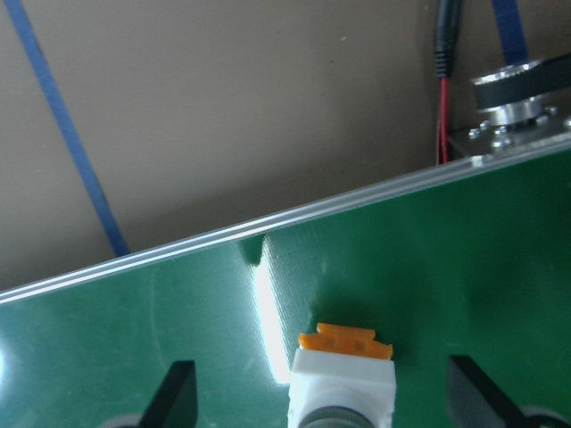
What depth does the camera see the surface at (x=226, y=173) at? Say it as you would aloud. Twenty-four centimetres
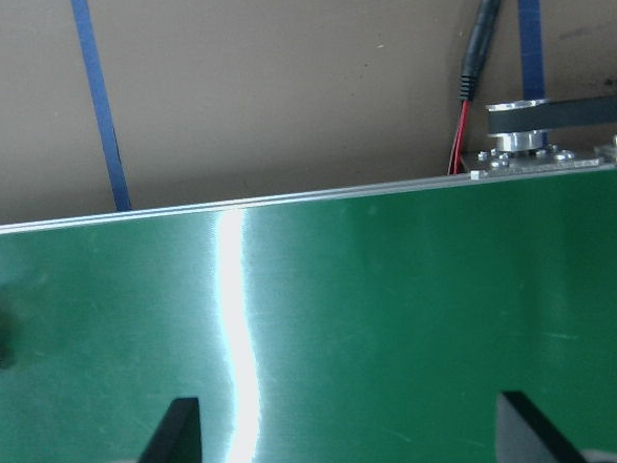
What depth does the camera see the surface at (x=501, y=109) at? Say it as you would aloud. Twenty-one centimetres
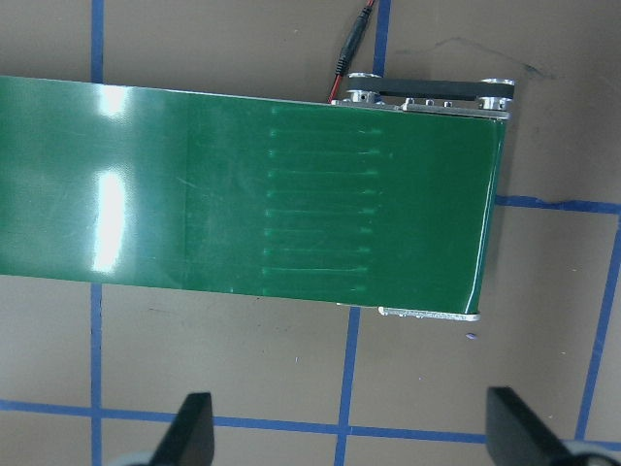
What depth does the camera see the surface at (x=198, y=223) at? Say it as you would aloud. Thirty-five centimetres
